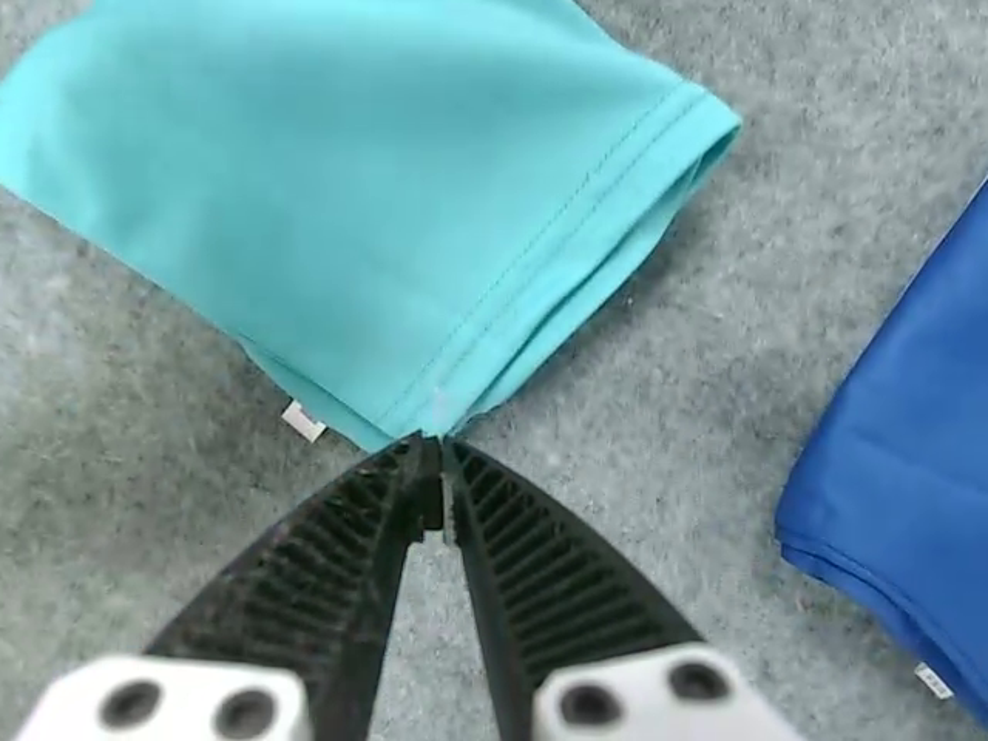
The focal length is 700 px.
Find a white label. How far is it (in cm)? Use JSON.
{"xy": [301, 419], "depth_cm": 23.6}
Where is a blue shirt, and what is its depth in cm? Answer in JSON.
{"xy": [911, 465], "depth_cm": 21.8}
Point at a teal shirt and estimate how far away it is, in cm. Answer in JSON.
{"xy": [388, 203], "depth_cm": 21.4}
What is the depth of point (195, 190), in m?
0.207
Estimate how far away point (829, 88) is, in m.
0.218
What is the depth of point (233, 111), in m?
0.206
